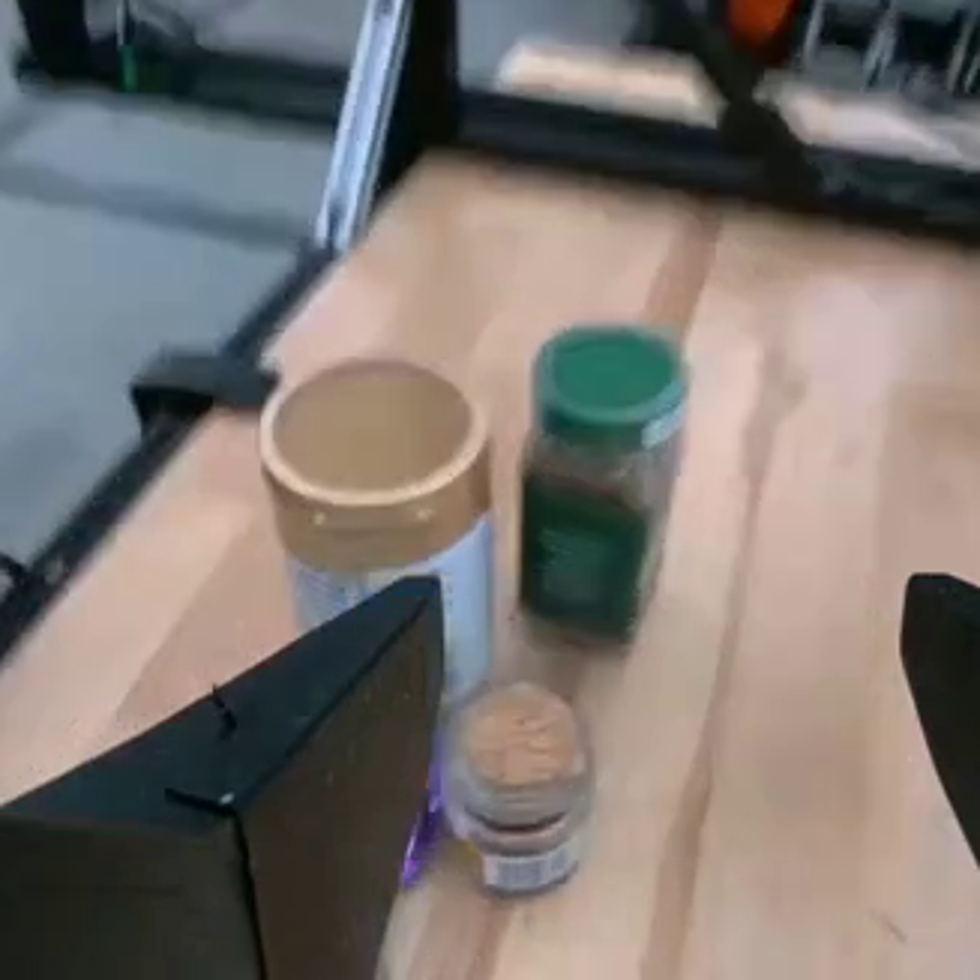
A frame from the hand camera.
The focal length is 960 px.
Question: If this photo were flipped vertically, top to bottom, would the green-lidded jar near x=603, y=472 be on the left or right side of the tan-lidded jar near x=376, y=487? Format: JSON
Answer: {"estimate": "right"}

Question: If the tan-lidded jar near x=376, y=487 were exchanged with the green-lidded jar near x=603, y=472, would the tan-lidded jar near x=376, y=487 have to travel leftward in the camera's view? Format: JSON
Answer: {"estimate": "no"}

